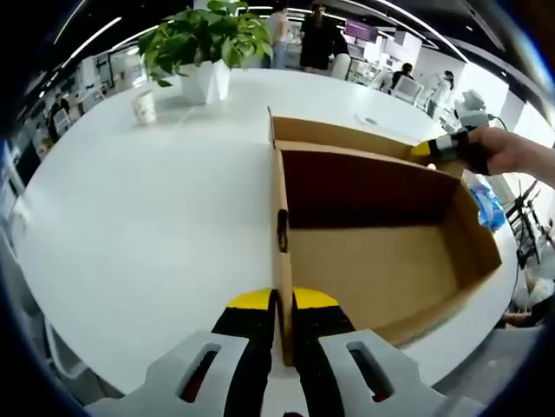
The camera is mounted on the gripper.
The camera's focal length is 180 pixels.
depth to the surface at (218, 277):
16.5 centimetres.
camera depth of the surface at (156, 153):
27.4 centimetres.
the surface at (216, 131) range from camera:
32.4 centimetres.
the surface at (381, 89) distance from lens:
210.5 centimetres.
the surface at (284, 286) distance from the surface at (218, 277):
10.2 centimetres.
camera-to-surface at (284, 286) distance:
9.2 centimetres.
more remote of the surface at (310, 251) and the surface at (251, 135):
The surface at (251, 135).
